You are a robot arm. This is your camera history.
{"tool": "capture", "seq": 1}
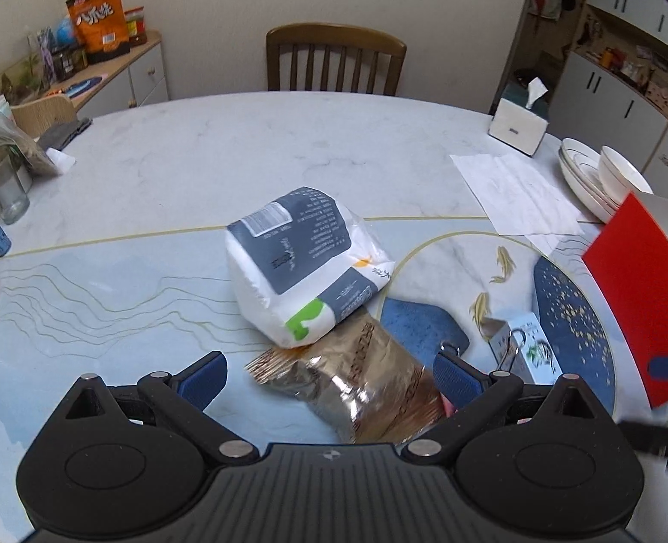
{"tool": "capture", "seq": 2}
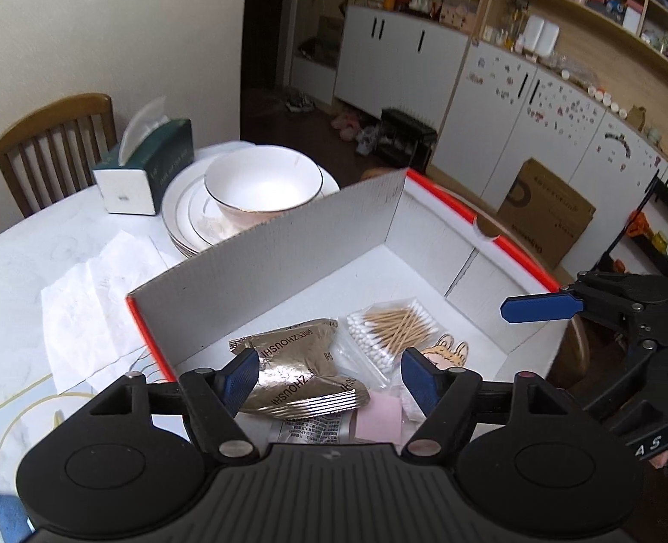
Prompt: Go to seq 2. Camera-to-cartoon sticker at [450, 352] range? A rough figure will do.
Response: The camera is separated from the cartoon sticker at [450, 352] by 27 centimeters.

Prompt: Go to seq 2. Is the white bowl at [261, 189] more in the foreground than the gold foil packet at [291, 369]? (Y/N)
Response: N

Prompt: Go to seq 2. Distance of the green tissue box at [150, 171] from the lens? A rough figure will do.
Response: The camera sees the green tissue box at [150, 171] at a depth of 33 centimeters.

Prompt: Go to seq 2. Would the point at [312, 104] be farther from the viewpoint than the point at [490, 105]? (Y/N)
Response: Y

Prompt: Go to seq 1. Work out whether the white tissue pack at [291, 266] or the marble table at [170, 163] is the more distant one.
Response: Of the pair the white tissue pack at [291, 266] and the marble table at [170, 163], the one farther out is the marble table.

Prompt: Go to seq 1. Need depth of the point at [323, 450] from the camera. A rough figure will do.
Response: The point at [323, 450] has a depth from the camera of 6 centimeters.

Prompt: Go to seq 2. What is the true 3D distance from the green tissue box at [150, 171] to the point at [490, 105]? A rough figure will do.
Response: A straight line from the green tissue box at [150, 171] to the point at [490, 105] would be 173 centimeters long.

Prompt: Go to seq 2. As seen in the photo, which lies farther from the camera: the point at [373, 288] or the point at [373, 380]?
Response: Between the point at [373, 288] and the point at [373, 380], the more distant from the lens is the point at [373, 288].

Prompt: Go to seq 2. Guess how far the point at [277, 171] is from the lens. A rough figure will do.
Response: In camera coordinates, the point at [277, 171] has a depth of 33 centimeters.

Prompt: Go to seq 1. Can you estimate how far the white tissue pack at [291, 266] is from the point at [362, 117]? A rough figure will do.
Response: The direct distance between the point at [362, 117] and the white tissue pack at [291, 266] works out to 33 centimeters.

